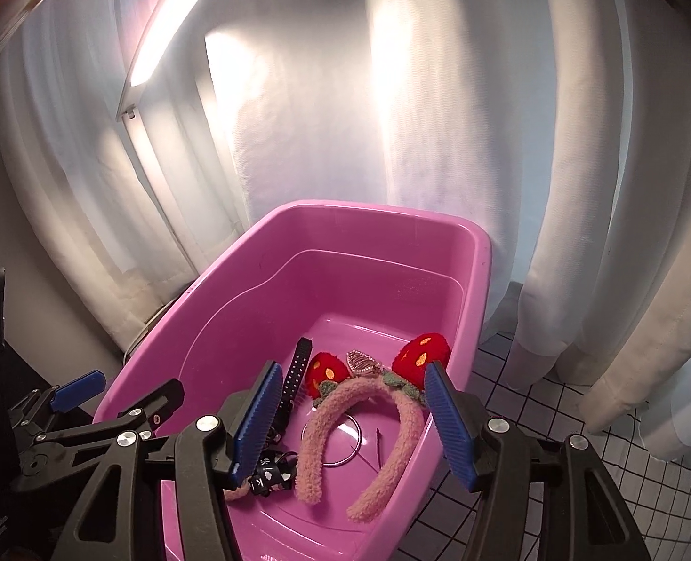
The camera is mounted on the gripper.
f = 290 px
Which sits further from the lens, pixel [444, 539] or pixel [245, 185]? pixel [245, 185]
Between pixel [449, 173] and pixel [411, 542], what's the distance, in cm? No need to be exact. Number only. 36
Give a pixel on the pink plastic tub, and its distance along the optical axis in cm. [381, 215], 30 cm
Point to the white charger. not in this picture
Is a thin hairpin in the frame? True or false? true
